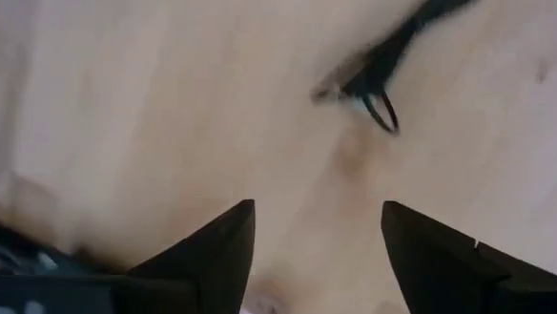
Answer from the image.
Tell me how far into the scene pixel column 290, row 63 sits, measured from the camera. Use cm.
20.7 centimetres
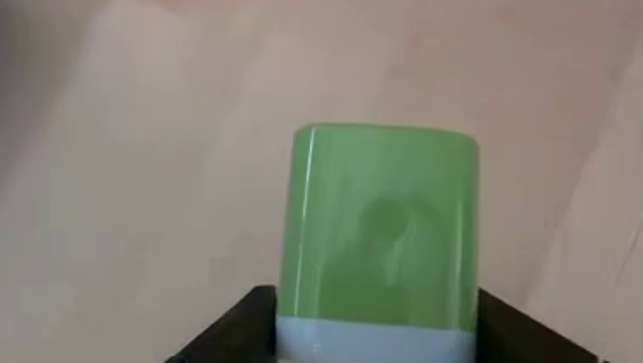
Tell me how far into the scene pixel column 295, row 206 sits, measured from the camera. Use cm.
9.0 centimetres
